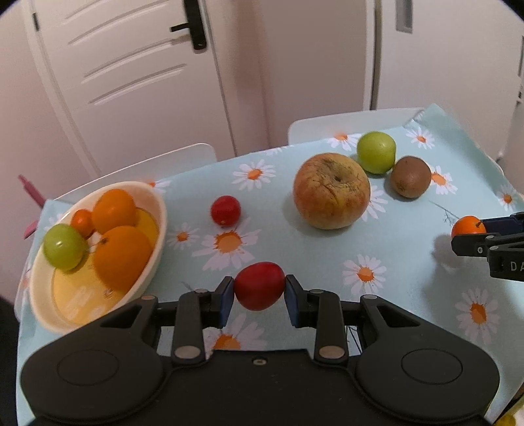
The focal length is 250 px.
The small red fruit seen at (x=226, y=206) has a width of 1.2 inches.
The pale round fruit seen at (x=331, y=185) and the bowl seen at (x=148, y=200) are 7.9 inches apart.
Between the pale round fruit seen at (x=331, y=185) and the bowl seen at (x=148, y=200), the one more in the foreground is the pale round fruit.
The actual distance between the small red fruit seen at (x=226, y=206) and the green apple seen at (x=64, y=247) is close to 7.5 inches.
